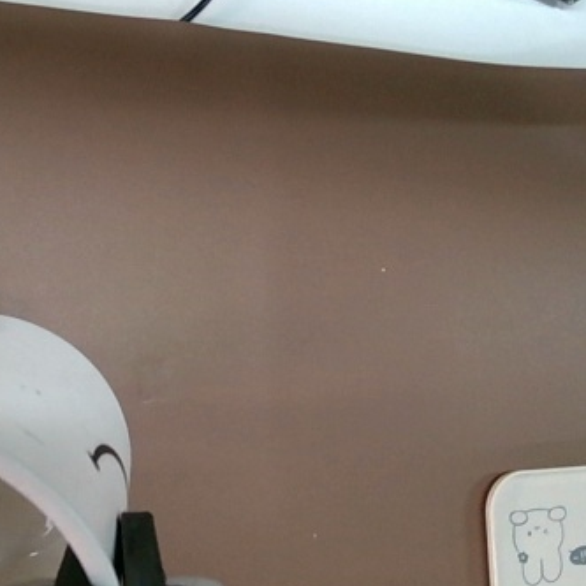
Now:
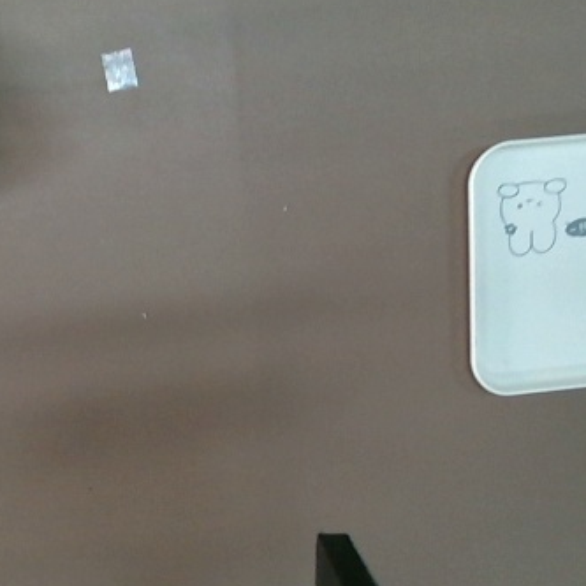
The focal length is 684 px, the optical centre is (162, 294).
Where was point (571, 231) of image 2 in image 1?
[574, 559]
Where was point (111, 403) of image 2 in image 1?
out of view
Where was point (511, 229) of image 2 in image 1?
[523, 557]
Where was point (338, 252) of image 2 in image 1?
[367, 583]
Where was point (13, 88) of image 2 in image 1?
hidden
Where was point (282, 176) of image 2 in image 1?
[313, 500]
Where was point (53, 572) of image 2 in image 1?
out of view
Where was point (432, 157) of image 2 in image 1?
[451, 483]
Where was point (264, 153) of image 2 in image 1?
[297, 475]
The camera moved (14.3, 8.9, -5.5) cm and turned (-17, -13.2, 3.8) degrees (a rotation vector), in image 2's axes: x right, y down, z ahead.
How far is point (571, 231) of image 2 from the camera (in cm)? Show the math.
In image 1: (574, 559)
Lens distortion: small
Corrected for the turn = (574, 559) rotated by (17, 13.2, -3.8) degrees = (800, 335)
Shift in x = 800 − 571 = 229 px
Pixels from centre = 800 − 162 = 638 px
Depth = (focal length × move right − pixels from centre × move ahead) / shift = (684 × 14.3 − 638 × (-5.5)) / 229 = (9781.2 − (-3509)) / 229 = 13290.2 / 229 = 58.0 cm
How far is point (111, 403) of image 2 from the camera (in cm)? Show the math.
In image 1: out of view, so can't triangulate
Depth by eye ≈ 58.9 cm
